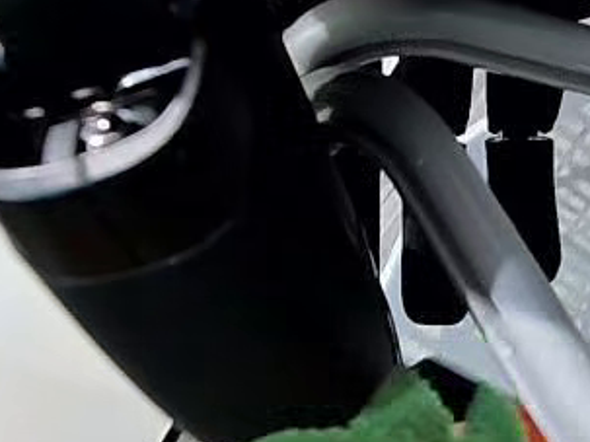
Prompt: What's the distance to the point at (583, 201) from the camera position? Answer in centimetres. Leave out the unit.
Response: 34.2

Prompt: What's the depth to the point at (207, 293)? Answer in centimetres. Leave out the unit.
Response: 6.3

Prompt: which one closer to camera, the point at (201, 316) or the point at (587, 152)?
Response: point at (201, 316)

Prompt: Need depth of the point at (540, 318) from the camera. Answer in centimetres. Leave out the unit.
Response: 6.7

Prompt: Report the depth value at the point at (363, 368). Answer in centimetres. Leave out the unit.
Response: 7.9

Prompt: Can you tell how far the point at (82, 119) is from the camera? Answer in centimetres. Leave out the unit.
Response: 5.7

Prompt: Between the point at (540, 318) and the point at (82, 119), how far is it? Answer in centimetres. Leave out the unit.
Response: 5.4

Prompt: Estimate the real-world distance between the point at (583, 201) and the point at (201, 316). Answer in centimetres. Leave out the unit.
Response: 33.6

